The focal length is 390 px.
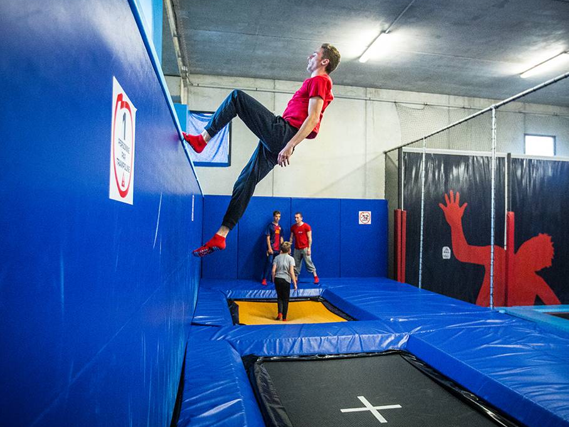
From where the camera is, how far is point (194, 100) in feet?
26.5

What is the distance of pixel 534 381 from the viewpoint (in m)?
2.25

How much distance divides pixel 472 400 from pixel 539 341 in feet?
3.60

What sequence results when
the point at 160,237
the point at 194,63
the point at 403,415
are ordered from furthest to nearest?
1. the point at 194,63
2. the point at 403,415
3. the point at 160,237

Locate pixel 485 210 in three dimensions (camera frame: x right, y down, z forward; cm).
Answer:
(383, -5, 722)

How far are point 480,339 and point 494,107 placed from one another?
8.88 ft

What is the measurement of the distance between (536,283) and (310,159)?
16.2 feet

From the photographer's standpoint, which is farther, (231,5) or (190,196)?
(231,5)

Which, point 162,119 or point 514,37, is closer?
point 162,119

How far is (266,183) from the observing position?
815 centimetres

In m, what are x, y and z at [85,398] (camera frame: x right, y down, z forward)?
(-0.30, 0.28, 0.60)

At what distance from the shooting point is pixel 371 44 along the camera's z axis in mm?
6639

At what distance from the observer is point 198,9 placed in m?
5.77

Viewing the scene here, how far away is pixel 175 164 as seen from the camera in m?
1.89

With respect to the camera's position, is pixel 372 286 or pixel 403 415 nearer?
pixel 403 415

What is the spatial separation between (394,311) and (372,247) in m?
3.57

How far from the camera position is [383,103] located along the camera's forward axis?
8725 millimetres

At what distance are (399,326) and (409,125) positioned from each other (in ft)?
20.5

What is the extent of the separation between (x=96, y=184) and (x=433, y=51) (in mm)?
7398

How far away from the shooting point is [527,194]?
7.02 metres

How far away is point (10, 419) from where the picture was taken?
0.36 metres

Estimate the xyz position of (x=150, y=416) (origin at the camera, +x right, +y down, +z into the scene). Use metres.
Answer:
(-0.43, 0.65, 1.27)

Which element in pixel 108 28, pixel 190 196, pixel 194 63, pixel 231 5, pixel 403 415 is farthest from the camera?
pixel 194 63
